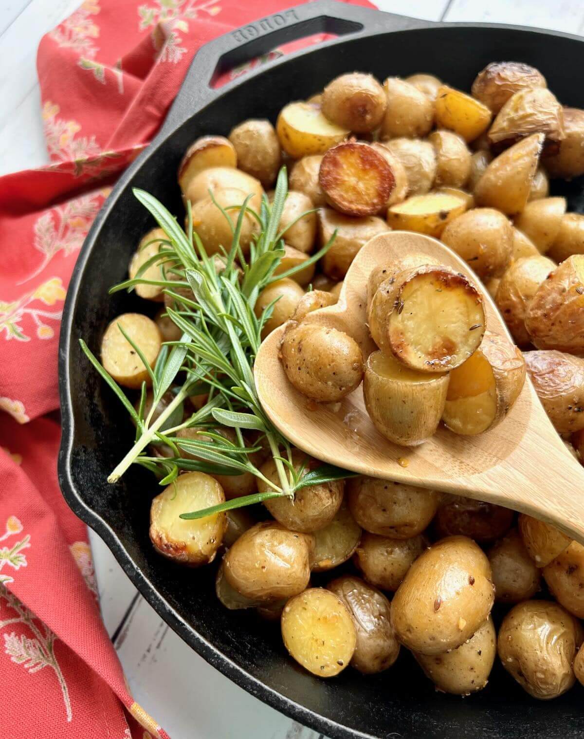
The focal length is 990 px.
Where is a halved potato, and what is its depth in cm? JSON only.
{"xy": [428, 318], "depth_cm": 29.9}
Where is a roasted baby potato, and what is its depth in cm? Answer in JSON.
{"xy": [443, 597], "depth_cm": 31.5}
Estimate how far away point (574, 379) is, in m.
0.335
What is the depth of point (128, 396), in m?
0.375
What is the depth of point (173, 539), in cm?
32.6
